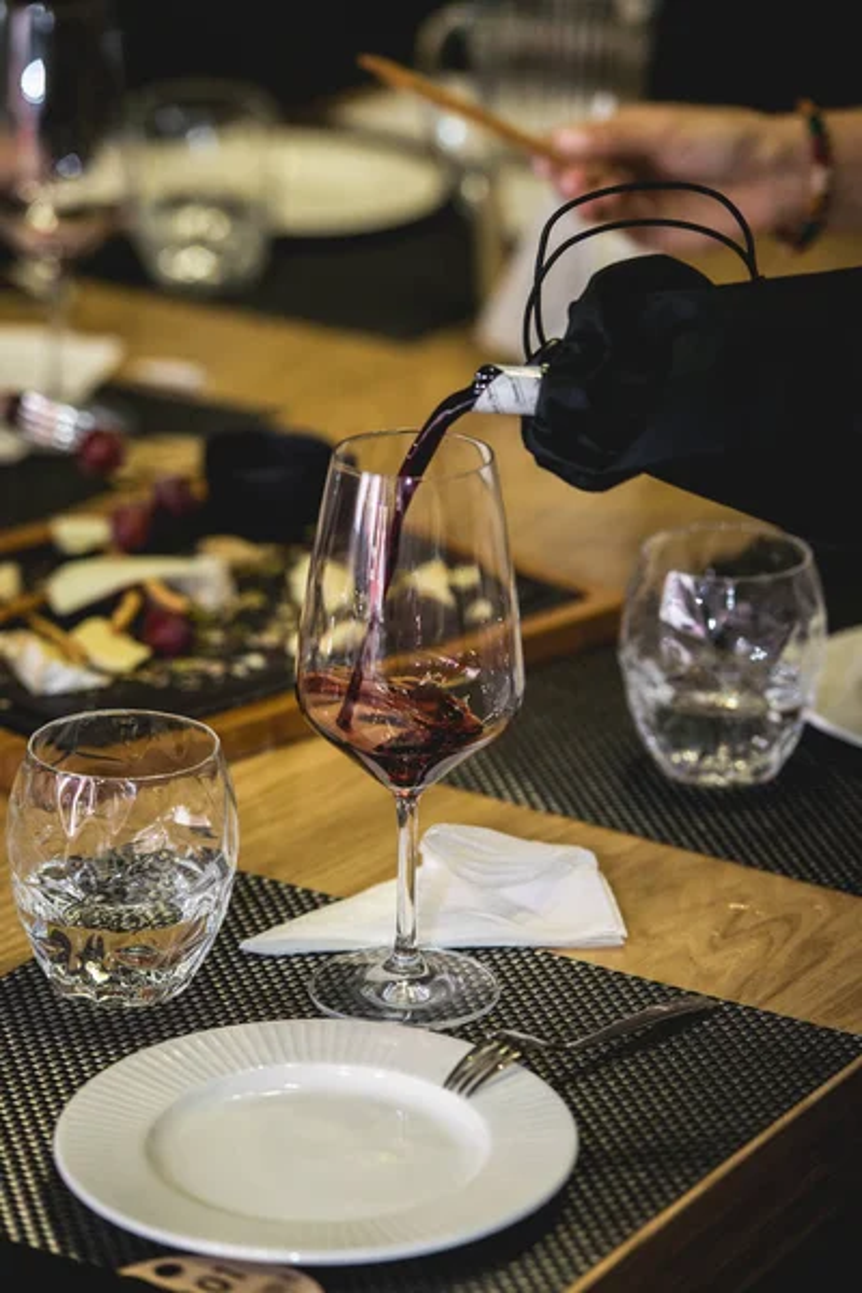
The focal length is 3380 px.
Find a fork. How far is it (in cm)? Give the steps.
Pixel: (526, 1041)
Edges: (445, 1080), (720, 1003)
Apparent span = √((720 - 445)² + (1080 - 1003)²) = 286 px
True span ≈ 10.1 cm
Depth = focal length · true span / apparent span = 3380 · 10.1 / 286 = 119.4 cm
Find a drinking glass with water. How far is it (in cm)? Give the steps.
Pixel: (723, 649)
Edges: (714, 785), (729, 524)
Apparent span = √((729 - 714)² + (785 - 524)²) = 261 px
True span ≈ 11.4 cm
Depth = focal length · true span / apparent span = 3380 · 11.4 / 261 = 147.6 cm
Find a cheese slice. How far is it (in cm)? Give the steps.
Pixel: (134, 572)
Edges: (46, 582), (229, 576)
Apparent span = √((229 - 46)² + (582 - 576)²) = 183 px
True span ≈ 9.1 cm
Depth = focal length · true span / apparent span = 3380 · 9.1 / 183 = 168.1 cm
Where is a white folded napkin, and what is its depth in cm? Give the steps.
Pixel: (473, 901)
Edges: (240, 944), (606, 884)
Apparent span = √((606 - 240)² + (944 - 884)²) = 371 px
True span ≈ 14.7 cm
Depth = focal length · true span / apparent span = 3380 · 14.7 / 371 = 133.9 cm
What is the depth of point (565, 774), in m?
1.494
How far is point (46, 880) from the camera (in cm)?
125.2
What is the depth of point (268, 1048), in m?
1.202
